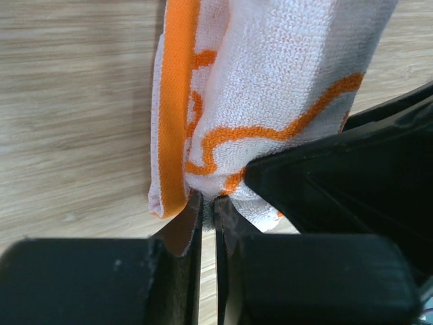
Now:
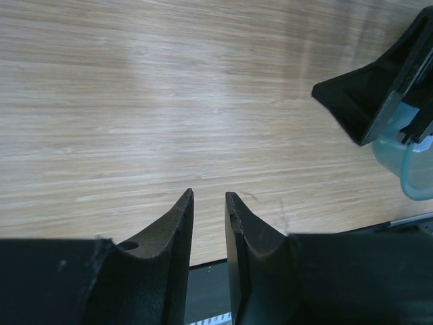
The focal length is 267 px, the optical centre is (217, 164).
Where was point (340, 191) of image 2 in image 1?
hidden
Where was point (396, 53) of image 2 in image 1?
moved
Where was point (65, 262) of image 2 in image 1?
on the gripper
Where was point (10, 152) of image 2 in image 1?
out of view
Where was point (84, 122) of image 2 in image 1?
out of view
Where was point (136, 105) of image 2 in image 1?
out of view
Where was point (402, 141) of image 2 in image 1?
moved
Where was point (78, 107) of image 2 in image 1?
out of view
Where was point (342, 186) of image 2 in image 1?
hidden
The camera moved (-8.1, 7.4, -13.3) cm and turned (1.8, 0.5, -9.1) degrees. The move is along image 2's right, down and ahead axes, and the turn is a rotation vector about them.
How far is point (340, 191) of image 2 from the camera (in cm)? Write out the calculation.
Same point in image 1: hidden, so can't triangulate
Depth ≈ 40.2 cm
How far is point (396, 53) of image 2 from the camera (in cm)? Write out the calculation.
Same point in image 1: it moved, so can't triangulate
Depth ≈ 17.7 cm
